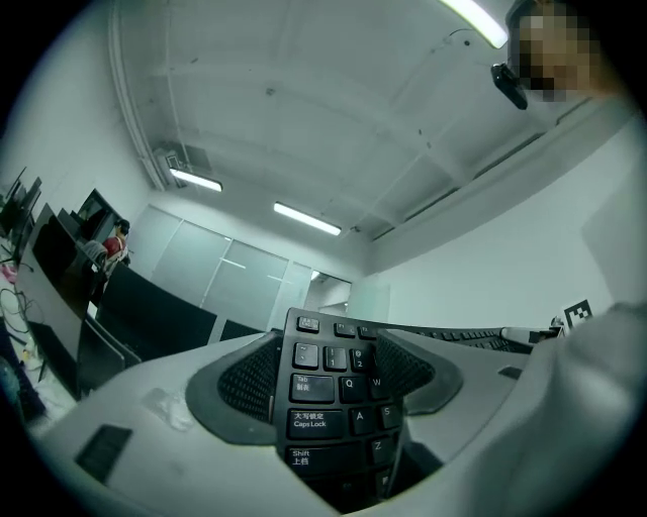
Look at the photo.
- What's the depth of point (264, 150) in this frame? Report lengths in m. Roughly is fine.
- ~2.2m.
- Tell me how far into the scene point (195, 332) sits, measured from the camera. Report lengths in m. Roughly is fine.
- ~0.4m.
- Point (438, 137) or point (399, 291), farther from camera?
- Point (399, 291).
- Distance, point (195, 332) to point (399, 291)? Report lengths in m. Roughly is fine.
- ~2.4m.
